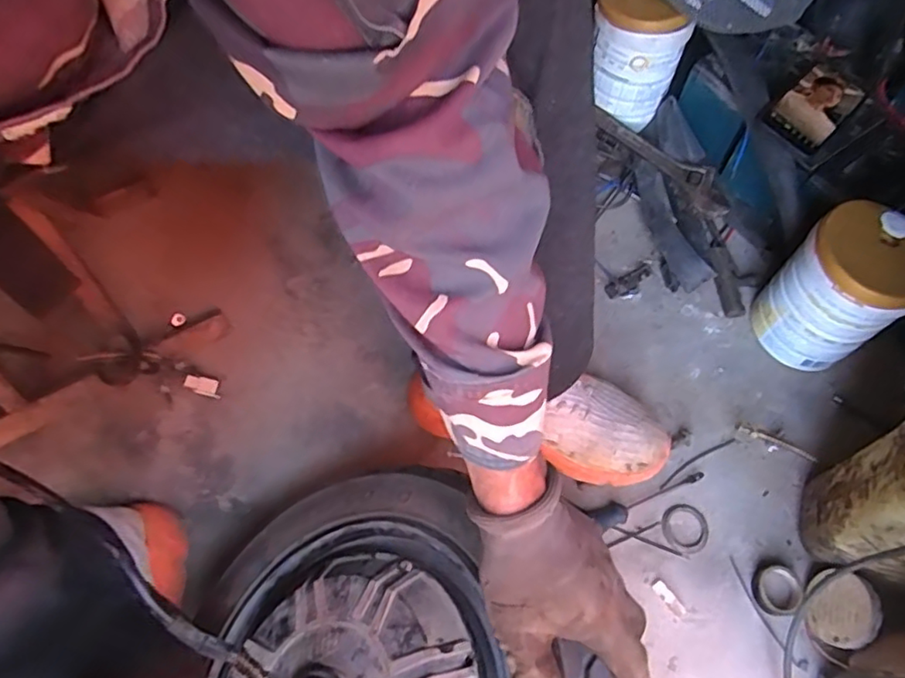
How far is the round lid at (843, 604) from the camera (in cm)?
57.2
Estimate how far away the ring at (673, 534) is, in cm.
63.2
